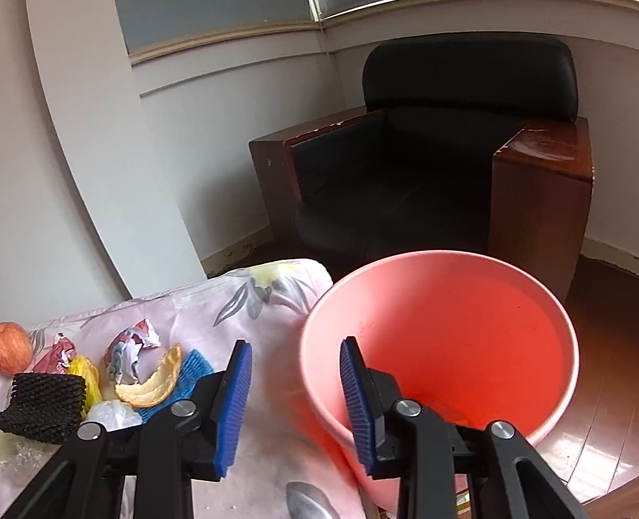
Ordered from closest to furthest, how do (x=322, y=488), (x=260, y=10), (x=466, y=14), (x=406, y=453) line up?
(x=406, y=453), (x=322, y=488), (x=466, y=14), (x=260, y=10)

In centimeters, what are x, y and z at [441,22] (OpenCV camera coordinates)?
(48.5, -90.1, 92.2)

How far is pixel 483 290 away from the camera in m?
0.297

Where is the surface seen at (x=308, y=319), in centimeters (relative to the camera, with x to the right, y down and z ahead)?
(-0.9, 5.0, 26.4)

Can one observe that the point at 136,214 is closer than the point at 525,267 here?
No

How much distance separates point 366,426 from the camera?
0.251 ft

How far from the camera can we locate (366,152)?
1.056 metres

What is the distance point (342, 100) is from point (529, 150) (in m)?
1.331

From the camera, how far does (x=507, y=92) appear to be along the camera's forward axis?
773mm

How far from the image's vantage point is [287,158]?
0.854m

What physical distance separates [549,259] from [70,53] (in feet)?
4.126

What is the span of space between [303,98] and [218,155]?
522mm

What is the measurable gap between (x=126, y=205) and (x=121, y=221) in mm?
54

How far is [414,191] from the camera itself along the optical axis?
0.870m

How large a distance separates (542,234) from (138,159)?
40.83 inches

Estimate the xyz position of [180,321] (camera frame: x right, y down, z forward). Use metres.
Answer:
(-0.163, 0.074, 0.351)

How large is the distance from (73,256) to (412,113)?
1.281m

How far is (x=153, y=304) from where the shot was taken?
0.374 meters

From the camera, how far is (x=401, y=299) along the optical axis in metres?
0.334

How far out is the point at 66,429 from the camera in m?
0.178

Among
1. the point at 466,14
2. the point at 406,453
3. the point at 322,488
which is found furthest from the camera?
the point at 466,14

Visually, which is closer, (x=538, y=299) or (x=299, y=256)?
(x=538, y=299)

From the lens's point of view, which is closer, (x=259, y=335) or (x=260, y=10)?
(x=259, y=335)
